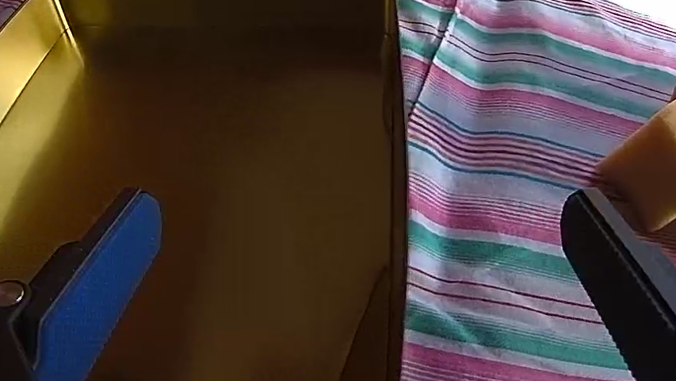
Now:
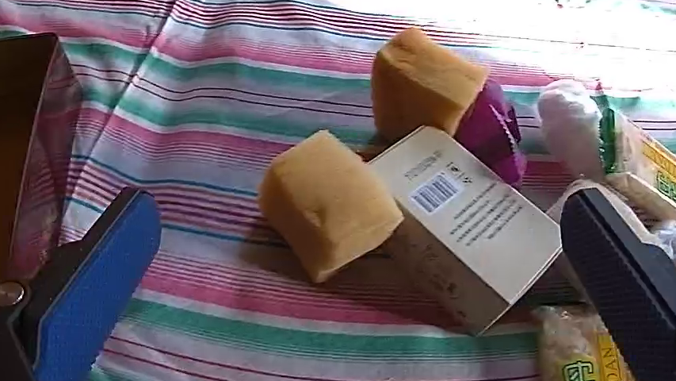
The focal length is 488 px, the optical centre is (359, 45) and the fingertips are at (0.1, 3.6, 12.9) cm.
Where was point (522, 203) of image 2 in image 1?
out of view
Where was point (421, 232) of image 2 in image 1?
out of view
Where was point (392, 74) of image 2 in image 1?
out of view
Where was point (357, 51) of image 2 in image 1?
[637, 43]
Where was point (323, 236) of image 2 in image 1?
out of view
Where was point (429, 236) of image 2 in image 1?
out of view
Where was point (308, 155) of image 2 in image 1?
out of view
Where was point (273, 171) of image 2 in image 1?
[658, 119]
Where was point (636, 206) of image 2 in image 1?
out of view
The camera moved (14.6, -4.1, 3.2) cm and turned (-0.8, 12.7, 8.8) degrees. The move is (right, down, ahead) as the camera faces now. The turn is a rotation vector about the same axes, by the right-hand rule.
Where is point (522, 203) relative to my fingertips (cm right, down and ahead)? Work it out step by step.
Match in image 1: out of view, so can't triangulate
Depth by eye ≈ 21.9 cm
Right of the camera ≈ 7.9 cm
Down from the camera ≈ 7.7 cm
From the fingertips = (right, down, depth) − fingertips = (7.9, 7.7, 21.9) − (0.1, 3.6, 12.9) = (7.8, 4.1, 9.0) cm
Between the fingers? no
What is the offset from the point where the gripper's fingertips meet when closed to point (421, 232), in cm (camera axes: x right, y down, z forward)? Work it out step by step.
Match in image 1: out of view, so can't triangulate
Depth by eye ≈ 21.0 cm
Right of the camera ≈ 2.8 cm
Down from the camera ≈ 8.5 cm
From the fingertips = (right, down, depth) − fingertips = (2.8, 8.5, 21.0) − (0.1, 3.6, 12.9) = (2.7, 4.9, 8.1) cm
Between the fingers? no
